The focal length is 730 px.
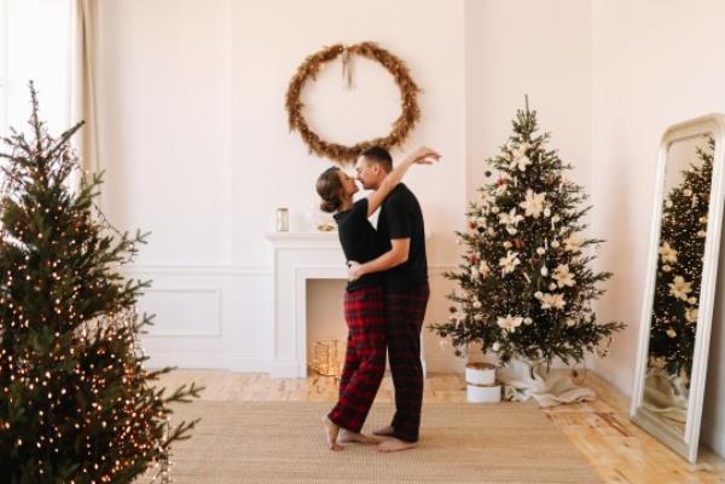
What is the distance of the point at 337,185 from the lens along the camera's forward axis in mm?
3609

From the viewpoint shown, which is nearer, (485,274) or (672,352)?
(672,352)

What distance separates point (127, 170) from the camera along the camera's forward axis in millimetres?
5844

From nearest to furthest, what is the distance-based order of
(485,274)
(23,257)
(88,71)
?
(23,257) < (485,274) < (88,71)

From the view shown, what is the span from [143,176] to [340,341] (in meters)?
2.05

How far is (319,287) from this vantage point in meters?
5.79

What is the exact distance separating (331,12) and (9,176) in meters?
4.04

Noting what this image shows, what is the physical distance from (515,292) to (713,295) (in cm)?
131

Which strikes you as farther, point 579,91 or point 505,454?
point 579,91

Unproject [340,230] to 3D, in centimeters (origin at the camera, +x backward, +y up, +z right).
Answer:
(-365, 6, -11)

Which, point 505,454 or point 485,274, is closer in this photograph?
point 505,454

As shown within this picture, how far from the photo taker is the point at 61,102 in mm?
5707

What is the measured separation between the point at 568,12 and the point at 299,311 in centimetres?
312

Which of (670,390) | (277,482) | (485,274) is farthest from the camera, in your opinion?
(485,274)

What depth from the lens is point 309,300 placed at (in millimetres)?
5797

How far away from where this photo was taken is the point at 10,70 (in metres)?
5.57

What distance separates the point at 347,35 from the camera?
5.67 m

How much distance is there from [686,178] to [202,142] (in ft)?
11.9

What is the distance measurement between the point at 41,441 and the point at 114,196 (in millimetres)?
4218

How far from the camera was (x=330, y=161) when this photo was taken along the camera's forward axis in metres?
5.68

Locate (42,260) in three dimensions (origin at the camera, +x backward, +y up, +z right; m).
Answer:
(-1.93, -0.05, -0.84)

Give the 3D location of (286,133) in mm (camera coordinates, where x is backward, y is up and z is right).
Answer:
(-5695, 843, -588)

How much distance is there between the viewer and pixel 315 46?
18.6 feet
